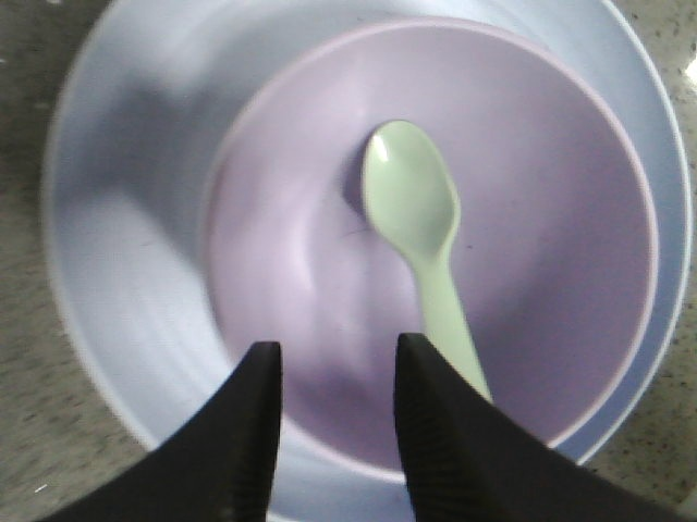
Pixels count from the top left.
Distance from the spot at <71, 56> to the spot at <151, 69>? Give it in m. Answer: 0.038
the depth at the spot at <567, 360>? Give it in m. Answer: 0.175
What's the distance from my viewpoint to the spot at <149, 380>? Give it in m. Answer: 0.184
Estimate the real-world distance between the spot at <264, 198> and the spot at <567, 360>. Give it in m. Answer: 0.112
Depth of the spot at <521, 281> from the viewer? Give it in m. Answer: 0.201
